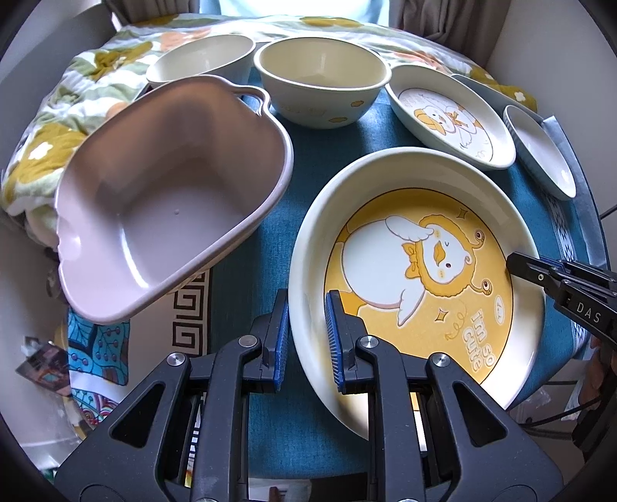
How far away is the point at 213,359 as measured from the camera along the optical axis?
74 millimetres

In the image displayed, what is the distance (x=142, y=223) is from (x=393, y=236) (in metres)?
0.183

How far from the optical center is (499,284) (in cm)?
14.5

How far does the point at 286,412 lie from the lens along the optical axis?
0.110m

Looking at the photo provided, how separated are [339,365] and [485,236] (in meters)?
0.168

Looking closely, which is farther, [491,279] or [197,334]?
[491,279]

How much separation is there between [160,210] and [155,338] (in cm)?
9.2

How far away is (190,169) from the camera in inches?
6.61

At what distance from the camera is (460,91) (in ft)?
0.751

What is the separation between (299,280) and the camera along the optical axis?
11.0 cm

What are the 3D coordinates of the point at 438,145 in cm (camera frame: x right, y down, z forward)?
(11.3, -8.0, 17.5)

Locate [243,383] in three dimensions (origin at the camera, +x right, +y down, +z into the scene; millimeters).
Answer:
(-22, 48, 65)

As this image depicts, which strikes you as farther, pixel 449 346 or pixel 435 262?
pixel 435 262

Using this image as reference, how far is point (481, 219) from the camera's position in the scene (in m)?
0.163

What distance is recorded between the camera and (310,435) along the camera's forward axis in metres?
0.104

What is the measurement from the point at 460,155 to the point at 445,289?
116 millimetres

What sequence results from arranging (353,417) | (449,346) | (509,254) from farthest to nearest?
(509,254)
(449,346)
(353,417)
